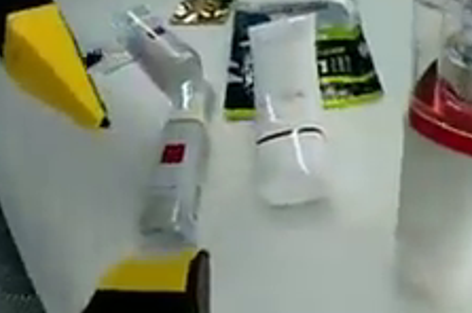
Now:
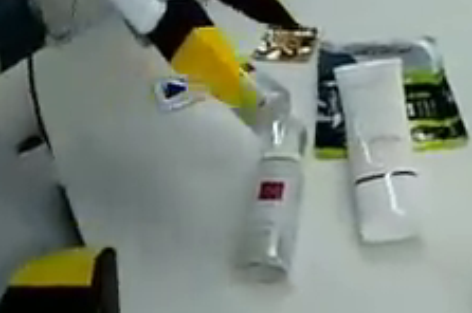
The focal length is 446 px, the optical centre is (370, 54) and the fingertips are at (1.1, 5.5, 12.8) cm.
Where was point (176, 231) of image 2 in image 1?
[88, 200]
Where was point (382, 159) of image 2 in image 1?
[286, 117]
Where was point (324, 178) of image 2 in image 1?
[236, 140]
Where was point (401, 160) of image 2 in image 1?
[307, 117]
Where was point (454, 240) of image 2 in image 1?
[365, 199]
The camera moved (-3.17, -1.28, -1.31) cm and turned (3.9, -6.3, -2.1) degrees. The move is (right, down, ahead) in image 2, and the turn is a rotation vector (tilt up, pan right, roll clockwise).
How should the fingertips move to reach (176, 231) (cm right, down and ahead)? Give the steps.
In image 1: (88, 200)
Lens distortion: too large to triangulate
Depth by eye ~ 27.0 cm
Right of the camera ~ -13.4 cm
Down from the camera ~ 12.2 cm
From the fingertips = (right, down, depth) - fingertips = (-13.4, 12.2, 27.0) - (1.1, 5.5, 12.8) = (-14.5, 6.7, 14.2) cm
If I closed now, would that point be between the fingertips? no
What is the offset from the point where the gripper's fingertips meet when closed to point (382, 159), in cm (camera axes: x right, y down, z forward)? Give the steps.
In image 1: (286, 117)
Lens distortion: small
Corrected for the turn = (286, 117) rotated by (-3.9, 6.3, 2.1) degrees = (332, 145)
Disparity in x = 332 - 382 = -50 px
Pixels from centre = 332 - 370 = -38 px
Depth = (focal length * move right - pixels from centre * move ahead) / disparity = (446 * (-3.17) - (-38) * (-1.31)) / (-50) = (-1413.82 - 49.78) / (-50) = -1463.6 / (-50) = 29.3 cm
Right of the camera = (x - centre x) * depth / focal length = (382 - 370) * 29.3 / 446 = 0.8 cm
Down from the camera = (y - centre y) * depth / focal length = (159 - 54) * 29.3 / 446 = 6.9 cm
From the fingertips = (right, down, depth) - fingertips = (0.8, 6.9, 29.3) - (1.1, 5.5, 12.8) = (-0.3, 1.4, 16.5) cm
If I closed now, would that point be between the fingertips? no
